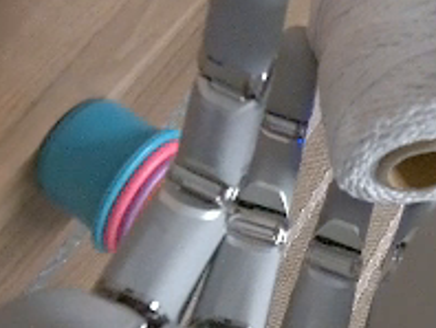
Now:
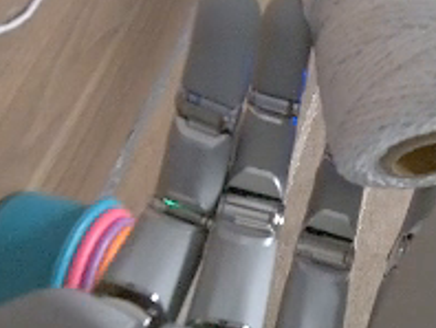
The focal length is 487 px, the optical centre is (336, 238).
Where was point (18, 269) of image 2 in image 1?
[81, 173]
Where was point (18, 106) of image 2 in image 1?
[117, 22]
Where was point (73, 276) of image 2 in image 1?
[126, 195]
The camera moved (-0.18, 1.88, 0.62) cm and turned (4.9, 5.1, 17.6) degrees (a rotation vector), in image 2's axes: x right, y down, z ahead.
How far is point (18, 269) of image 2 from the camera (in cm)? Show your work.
Same point in image 1: (81, 173)
Lens distortion: small, but non-square pixels can throw off triangulation
Depth by eye ≈ 21.2 cm
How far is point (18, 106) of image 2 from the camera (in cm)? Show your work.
Same point in image 1: (117, 22)
Lens distortion: small, but non-square pixels can throw off triangulation
Depth by eye ≈ 22.1 cm
